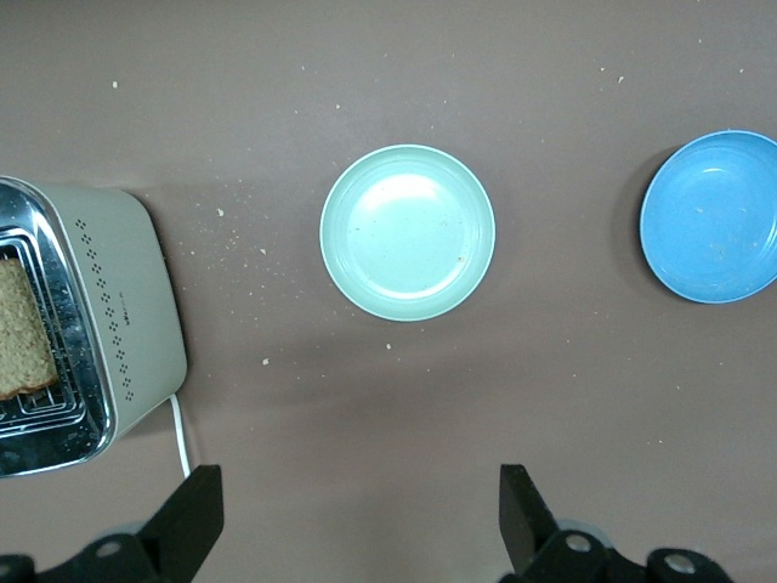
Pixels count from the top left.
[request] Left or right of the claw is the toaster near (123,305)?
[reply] From what I can see, left.
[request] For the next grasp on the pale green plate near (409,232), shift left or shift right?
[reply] Going by the photo, right.
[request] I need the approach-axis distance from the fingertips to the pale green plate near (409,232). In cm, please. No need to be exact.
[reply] Approx. 40 centimetres.
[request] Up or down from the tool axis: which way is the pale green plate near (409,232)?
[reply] Go up.
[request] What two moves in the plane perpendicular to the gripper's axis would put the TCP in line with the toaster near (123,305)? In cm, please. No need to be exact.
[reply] Shift 24 centimetres to the left and 3 centimetres up.
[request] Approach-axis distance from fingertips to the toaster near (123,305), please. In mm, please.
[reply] 273 millimetres or so.
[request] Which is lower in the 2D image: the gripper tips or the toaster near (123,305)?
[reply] The gripper tips are lower in the 2D image.
